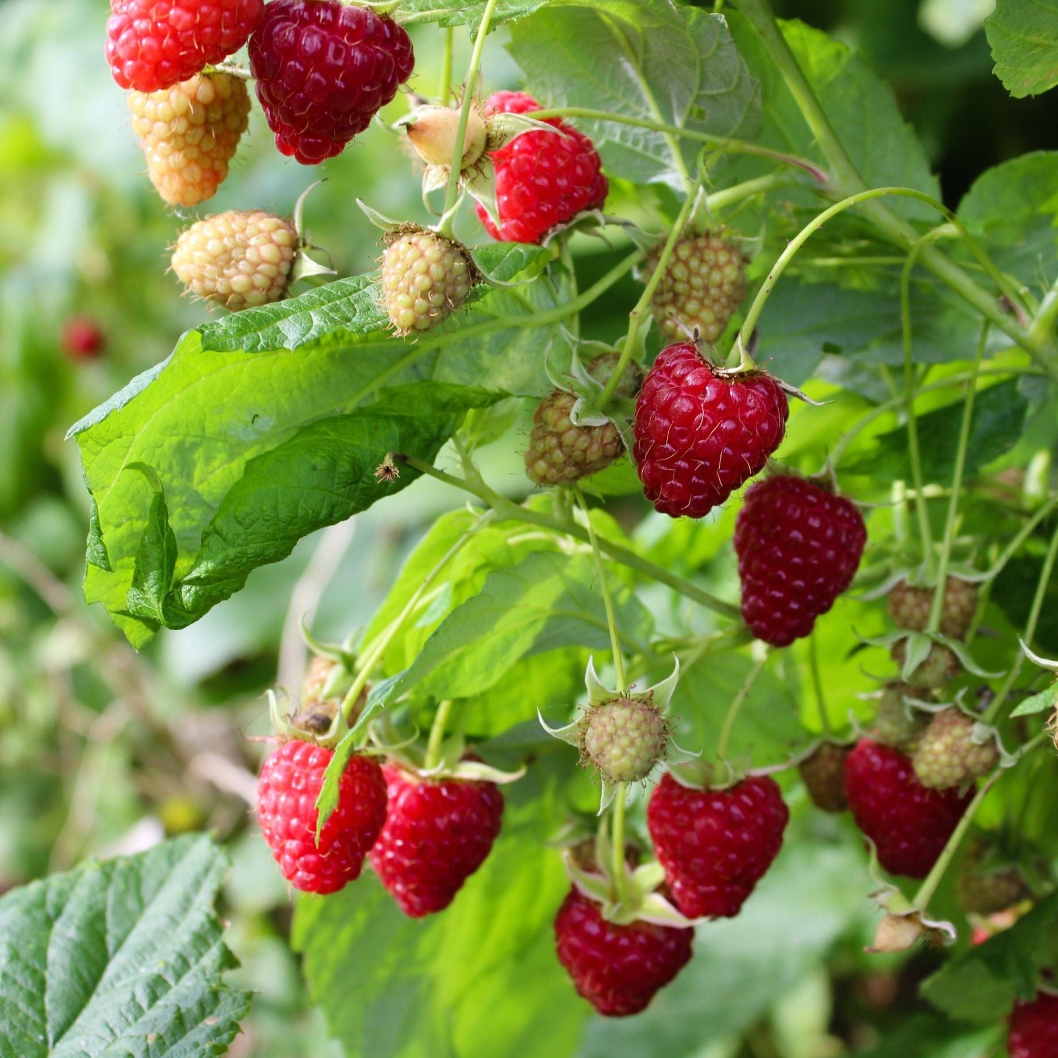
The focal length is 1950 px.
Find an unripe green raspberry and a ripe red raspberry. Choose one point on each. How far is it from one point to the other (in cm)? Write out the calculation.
Unripe green raspberry: pixel (237, 258), depth ≈ 27.3 cm
Ripe red raspberry: pixel (702, 430), depth ≈ 25.3 cm
Gap across the image ≈ 6.8 cm
Depth gap = 27.3 − 25.3 = 2.0 cm
Total distance = √(gap across the image² + depth gap²) = √(6.8² + 2.0²) = 7.1 cm
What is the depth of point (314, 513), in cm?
26.5
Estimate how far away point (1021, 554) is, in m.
0.33
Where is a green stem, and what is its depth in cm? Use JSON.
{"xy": [581, 535], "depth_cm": 29.4}
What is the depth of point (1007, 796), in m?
0.36
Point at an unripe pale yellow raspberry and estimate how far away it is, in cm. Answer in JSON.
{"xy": [191, 133], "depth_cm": 26.9}
